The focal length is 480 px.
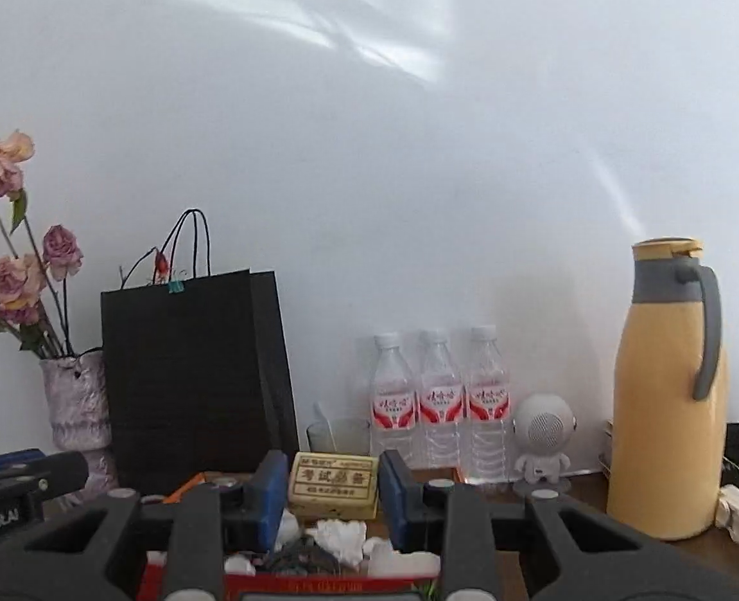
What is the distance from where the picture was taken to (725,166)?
0.577 m

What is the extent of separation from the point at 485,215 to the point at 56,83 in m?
0.818

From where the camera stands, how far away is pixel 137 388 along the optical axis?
58.7 cm

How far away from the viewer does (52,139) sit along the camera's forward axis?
71.4cm

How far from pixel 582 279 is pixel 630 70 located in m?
0.345

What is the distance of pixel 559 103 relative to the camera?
611 millimetres

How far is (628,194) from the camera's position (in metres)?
0.602

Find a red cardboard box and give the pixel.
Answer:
(319, 583)

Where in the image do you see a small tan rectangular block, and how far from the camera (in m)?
[333,487], 0.124 m

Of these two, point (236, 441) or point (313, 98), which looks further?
point (313, 98)

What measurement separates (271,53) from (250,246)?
0.309m

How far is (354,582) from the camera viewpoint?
314 mm

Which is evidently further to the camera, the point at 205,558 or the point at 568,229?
the point at 568,229

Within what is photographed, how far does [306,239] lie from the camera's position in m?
0.660

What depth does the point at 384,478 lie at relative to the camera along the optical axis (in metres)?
0.116

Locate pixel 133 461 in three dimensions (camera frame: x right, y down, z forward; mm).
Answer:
(-332, 222, 586)

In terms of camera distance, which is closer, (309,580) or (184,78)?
(309,580)

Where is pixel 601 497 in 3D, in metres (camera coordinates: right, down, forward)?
(0.303, 0.243, 0.524)

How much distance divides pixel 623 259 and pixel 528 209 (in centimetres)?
15.4

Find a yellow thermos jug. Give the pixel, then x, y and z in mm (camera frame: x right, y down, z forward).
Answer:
[666, 394], at (297, 84, 403)
